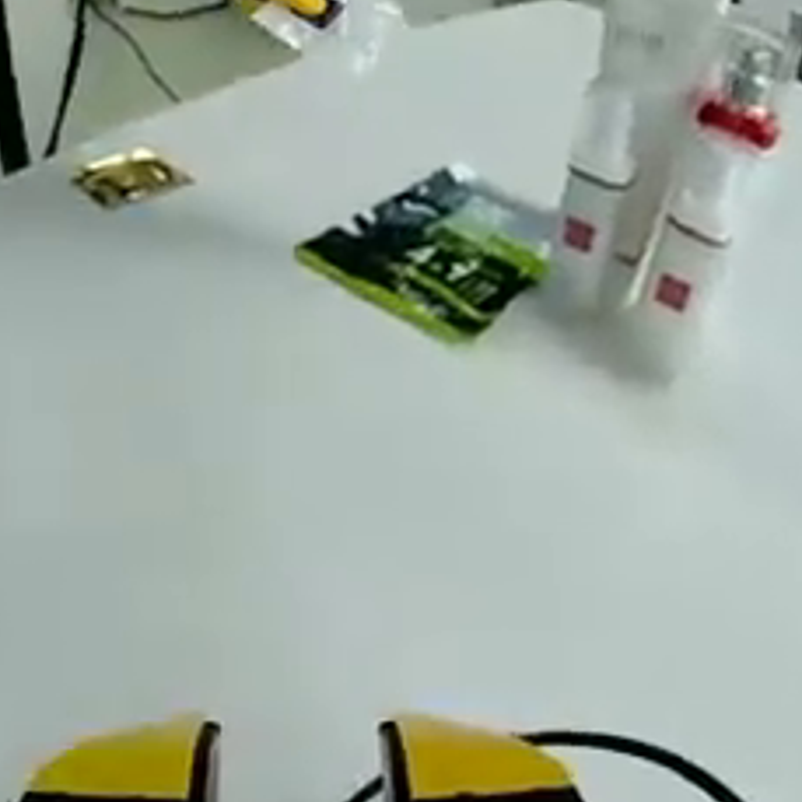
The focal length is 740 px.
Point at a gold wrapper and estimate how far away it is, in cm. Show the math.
Location: (127, 176)
Edges: (83, 188), (172, 166)
Size in pixels = √((172 − 83)² + (188 − 166)²) = 92 px
Real size ≈ 5.9 cm
Depth = focal length × real size ÷ size in pixels = 740 × 5.9 ÷ 92 = 47.5 cm
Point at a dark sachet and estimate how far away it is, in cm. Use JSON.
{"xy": [425, 250], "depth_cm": 38.6}
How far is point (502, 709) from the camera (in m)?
0.21
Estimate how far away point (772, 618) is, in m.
0.23
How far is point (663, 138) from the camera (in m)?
0.28
